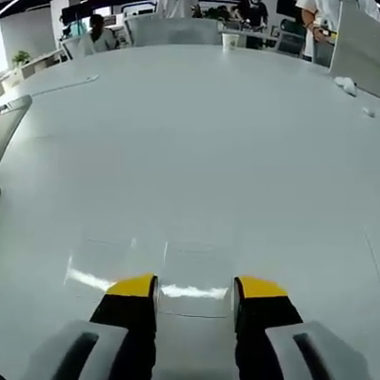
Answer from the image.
**Find the distance between the big white table at pixel (249, 137) and the camera. No need to be exact.**
24 centimetres

**Find the distance between the point at (221, 153) and the camera. No need to be exact.**
21 centimetres

**Find the distance between the point at (89, 273) and the camera. No need to be exact.**
12 centimetres

**Find the distance between the point at (145, 194) and the camera. No need to be exact.**
18 centimetres

**Find the distance between the point at (321, 243) and the camera. No need to be exact.**
14 centimetres

**Find the distance between the point at (197, 131) and the camera. No need to be exact.**
24 centimetres

**Estimate the camera's range to the point at (343, 207). No need to be exact.**
16 centimetres

**Kindly provide the distance between the point at (289, 289) and the big white table at pixel (249, 137). No need to be exact.**
18 centimetres

